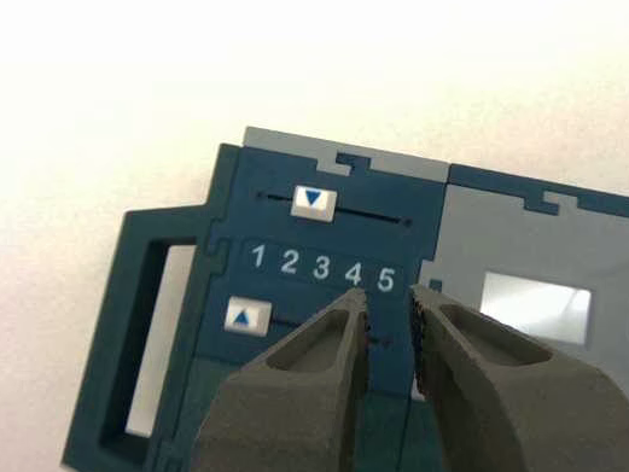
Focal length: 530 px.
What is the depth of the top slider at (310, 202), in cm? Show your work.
Physical size ~ 2.0 cm
Opposite edges: (292, 199), (334, 207)
Apparent size = sqrt((334 - 292)**2 + (207 - 199)**2) = 43 px
Distance from the camera = focal length * physical size / apparent size = 530 * 2.0 / 43 = 24.7 cm
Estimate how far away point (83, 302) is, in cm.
32.6
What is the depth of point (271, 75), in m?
0.35
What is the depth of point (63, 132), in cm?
34.2
